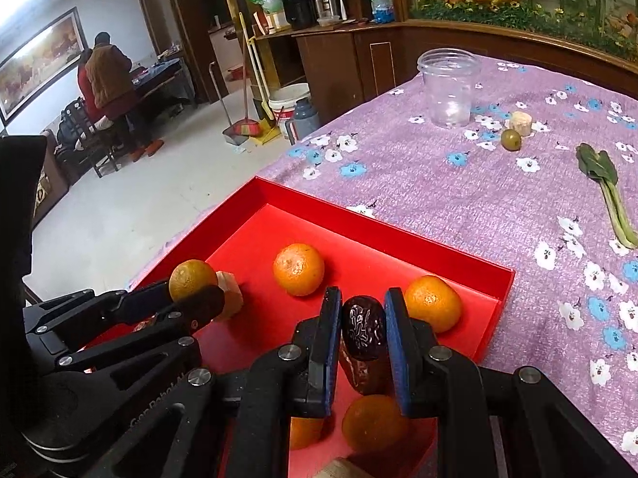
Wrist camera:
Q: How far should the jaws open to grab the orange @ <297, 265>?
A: About 35 millimeters.
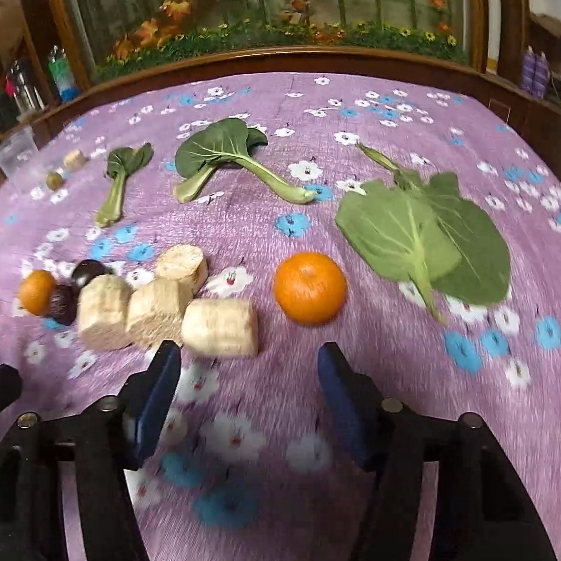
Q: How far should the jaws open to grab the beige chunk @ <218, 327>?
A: About 34 millimeters.
